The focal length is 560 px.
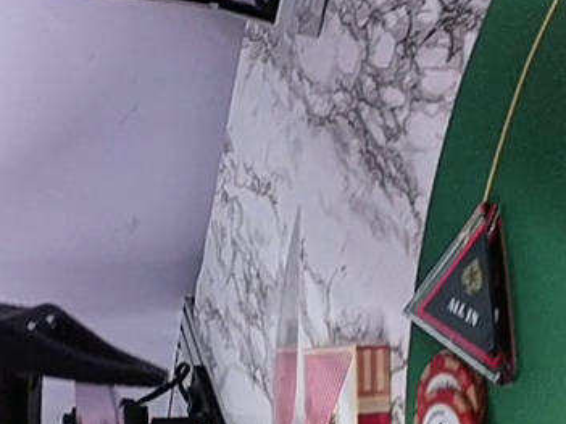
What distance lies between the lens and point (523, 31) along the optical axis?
0.198 metres

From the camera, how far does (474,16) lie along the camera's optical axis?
9.01 inches

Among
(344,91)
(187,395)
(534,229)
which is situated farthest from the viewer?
(187,395)

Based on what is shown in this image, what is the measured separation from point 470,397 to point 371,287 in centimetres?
10.4

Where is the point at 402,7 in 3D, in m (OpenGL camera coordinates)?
(0.065, 0.112, -0.286)

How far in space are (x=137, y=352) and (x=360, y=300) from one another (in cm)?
51.4

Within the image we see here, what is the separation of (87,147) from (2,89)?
0.389 ft

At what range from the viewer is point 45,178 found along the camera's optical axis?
0.594 metres

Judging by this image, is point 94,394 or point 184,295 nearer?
point 94,394

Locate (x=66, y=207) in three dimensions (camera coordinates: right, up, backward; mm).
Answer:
(-252, 7, -616)

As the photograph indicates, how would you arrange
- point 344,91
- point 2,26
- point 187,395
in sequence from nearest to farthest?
point 344,91 → point 2,26 → point 187,395

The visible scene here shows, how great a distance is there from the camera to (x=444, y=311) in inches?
8.79

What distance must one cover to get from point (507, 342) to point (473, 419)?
0.108 ft

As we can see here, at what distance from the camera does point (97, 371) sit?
0.217 metres

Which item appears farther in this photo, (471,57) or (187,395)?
(187,395)

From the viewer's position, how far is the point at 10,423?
23.2 centimetres

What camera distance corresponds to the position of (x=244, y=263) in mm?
501

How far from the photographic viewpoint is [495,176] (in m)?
0.211

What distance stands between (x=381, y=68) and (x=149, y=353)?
57.2 centimetres

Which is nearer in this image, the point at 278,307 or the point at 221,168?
the point at 278,307

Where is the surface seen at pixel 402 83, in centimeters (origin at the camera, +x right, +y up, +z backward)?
(6.3, 6.8, -28.3)

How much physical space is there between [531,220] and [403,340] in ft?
0.328

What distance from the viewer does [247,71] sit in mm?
539
